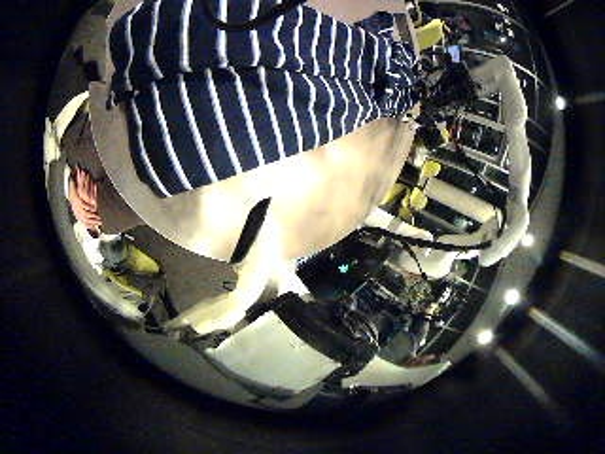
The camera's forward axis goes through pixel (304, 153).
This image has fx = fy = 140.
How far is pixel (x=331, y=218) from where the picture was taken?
approx. 317 mm
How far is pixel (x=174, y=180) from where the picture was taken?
approx. 102 mm
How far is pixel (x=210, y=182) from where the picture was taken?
approx. 128 mm
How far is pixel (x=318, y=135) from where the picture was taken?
approx. 195 mm
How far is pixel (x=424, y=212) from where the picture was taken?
approx. 3217 mm
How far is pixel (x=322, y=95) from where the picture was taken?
approx. 167 mm
